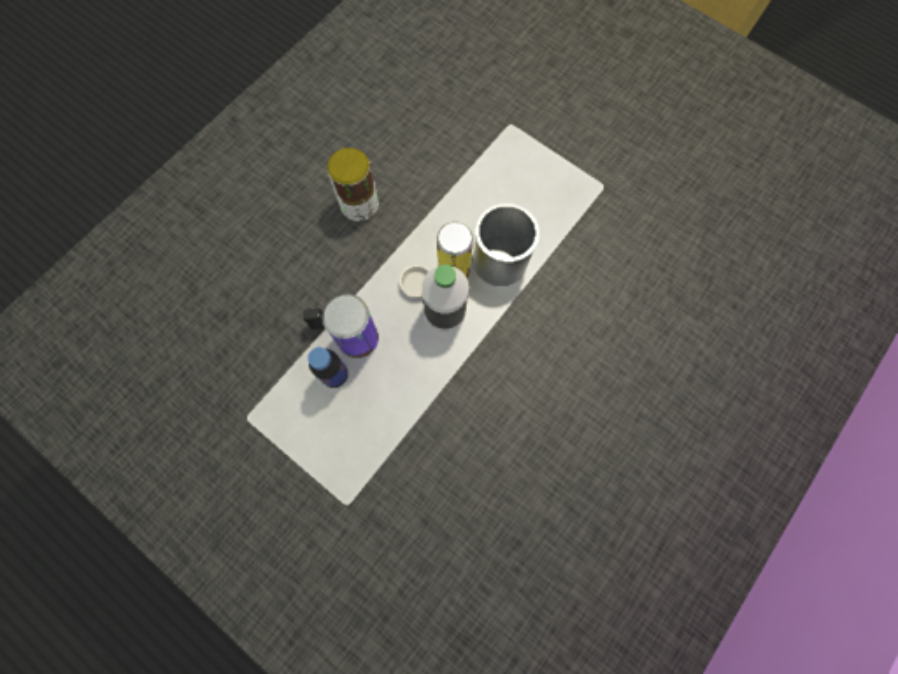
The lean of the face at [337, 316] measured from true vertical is 90 deg.
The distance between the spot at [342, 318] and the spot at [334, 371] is 79 millimetres.
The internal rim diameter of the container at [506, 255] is 88 millimetres.
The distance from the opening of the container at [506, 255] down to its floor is 100 millimetres.
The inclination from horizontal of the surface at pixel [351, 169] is 1 deg.
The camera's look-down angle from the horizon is 74 deg.
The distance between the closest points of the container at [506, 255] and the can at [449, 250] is 10 millimetres.
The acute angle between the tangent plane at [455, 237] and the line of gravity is 90 deg.
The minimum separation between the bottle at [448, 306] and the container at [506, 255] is 50 millimetres.
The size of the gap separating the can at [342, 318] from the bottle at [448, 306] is 80 millimetres.
